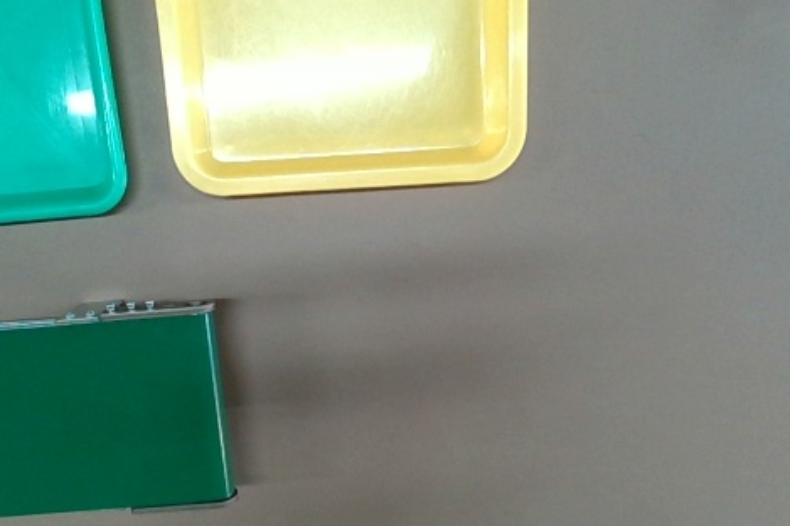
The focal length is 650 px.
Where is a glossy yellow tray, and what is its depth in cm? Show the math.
Location: (344, 46)
Edge pixels: (164, 53), (524, 53)
Span in pixels = 524 − 164 = 360 px
Actual span ≈ 26.3 cm
Depth = focal length × actual span ÷ span in pixels = 650 × 26.3 ÷ 360 = 47.5 cm
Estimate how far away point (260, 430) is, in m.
0.569
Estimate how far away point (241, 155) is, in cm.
51.3
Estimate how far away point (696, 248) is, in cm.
53.5
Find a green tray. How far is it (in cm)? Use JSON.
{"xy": [81, 412], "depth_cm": 49.0}
